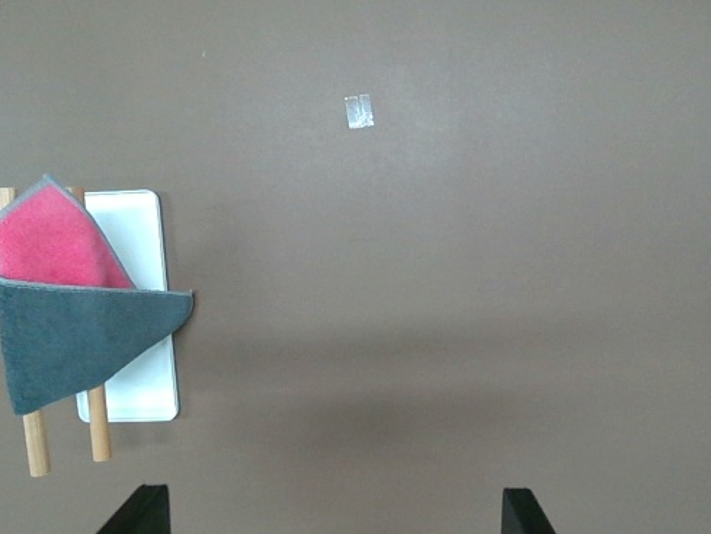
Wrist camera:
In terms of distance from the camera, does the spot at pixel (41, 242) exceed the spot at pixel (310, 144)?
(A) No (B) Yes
(A)
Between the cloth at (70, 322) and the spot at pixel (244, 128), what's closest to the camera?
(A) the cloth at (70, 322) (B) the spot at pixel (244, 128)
(A)
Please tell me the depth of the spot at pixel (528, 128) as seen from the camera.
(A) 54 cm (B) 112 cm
(A)
